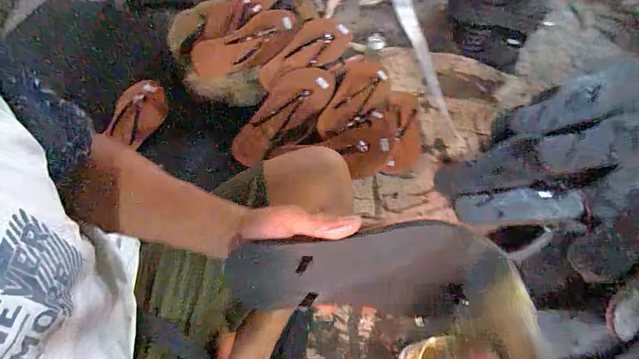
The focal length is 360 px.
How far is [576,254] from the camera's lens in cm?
62.3

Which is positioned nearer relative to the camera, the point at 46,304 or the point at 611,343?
the point at 46,304

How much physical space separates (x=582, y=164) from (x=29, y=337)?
0.848 metres

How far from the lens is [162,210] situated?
0.384m

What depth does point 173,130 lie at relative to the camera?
797 millimetres

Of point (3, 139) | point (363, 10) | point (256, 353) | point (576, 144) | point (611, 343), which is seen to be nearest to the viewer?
point (3, 139)

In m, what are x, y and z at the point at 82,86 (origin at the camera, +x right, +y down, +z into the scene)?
(-0.498, -0.194, 0.752)

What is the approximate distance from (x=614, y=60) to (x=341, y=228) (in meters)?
1.126

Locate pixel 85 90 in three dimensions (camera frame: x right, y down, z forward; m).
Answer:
(-0.498, -0.189, 0.761)

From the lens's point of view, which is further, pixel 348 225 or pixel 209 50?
pixel 209 50

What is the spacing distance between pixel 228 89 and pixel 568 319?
767 mm

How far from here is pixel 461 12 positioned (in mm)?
927

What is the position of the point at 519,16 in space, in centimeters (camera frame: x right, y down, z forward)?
(49.6, -40.5, 88.9)

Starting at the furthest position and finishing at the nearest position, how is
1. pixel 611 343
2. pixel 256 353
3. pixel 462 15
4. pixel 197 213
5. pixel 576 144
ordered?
1. pixel 462 15
2. pixel 576 144
3. pixel 611 343
4. pixel 256 353
5. pixel 197 213

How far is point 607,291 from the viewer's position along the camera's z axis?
1.925ft

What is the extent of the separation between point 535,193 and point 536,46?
19.47 inches

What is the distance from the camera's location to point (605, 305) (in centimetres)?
58.3

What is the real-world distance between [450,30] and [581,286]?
2.274 ft

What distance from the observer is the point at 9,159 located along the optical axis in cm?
22.4

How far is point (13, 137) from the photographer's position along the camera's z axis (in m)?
0.231

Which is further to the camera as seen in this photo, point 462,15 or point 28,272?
point 462,15

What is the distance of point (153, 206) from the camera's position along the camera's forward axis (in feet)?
1.256

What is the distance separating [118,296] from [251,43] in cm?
52.4
